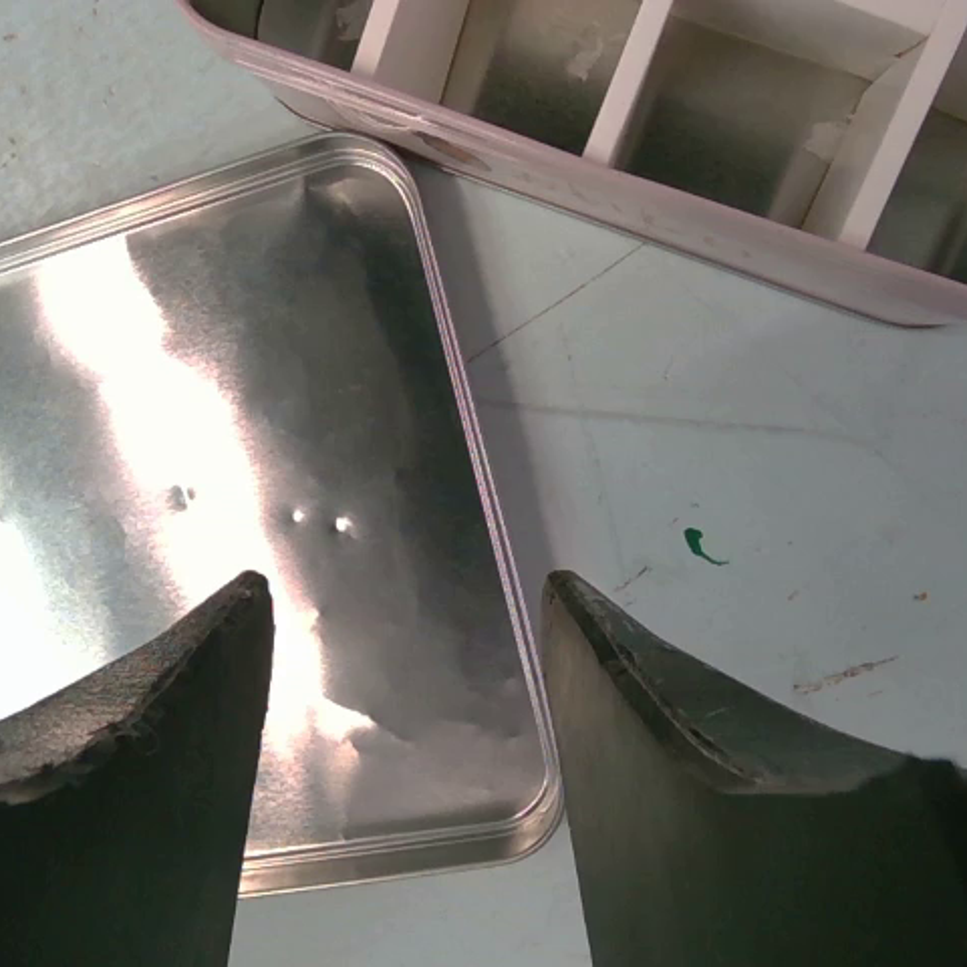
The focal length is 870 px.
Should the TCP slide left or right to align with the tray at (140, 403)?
left
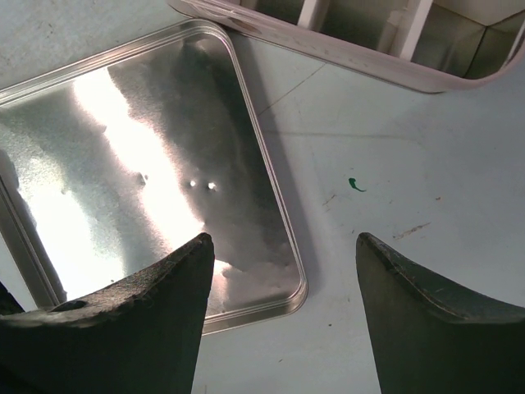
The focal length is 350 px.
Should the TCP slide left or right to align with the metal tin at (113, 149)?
left
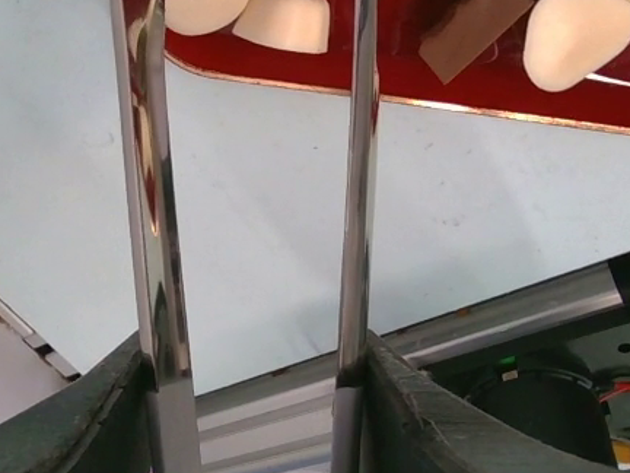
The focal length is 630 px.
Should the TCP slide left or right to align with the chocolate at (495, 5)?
right
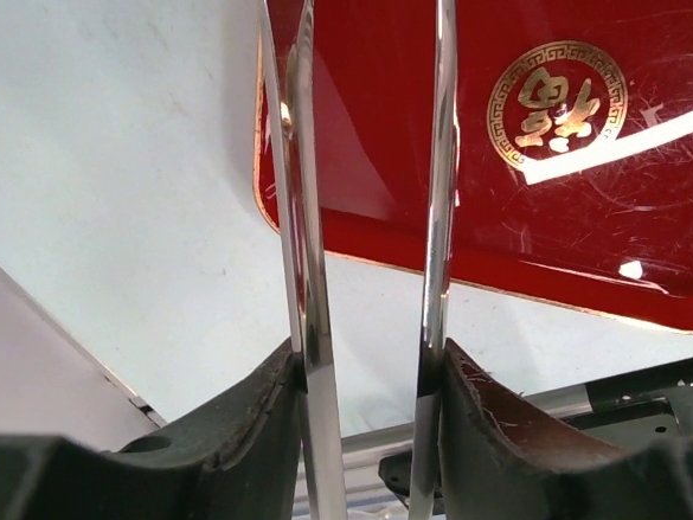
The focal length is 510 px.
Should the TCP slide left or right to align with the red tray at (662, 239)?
right
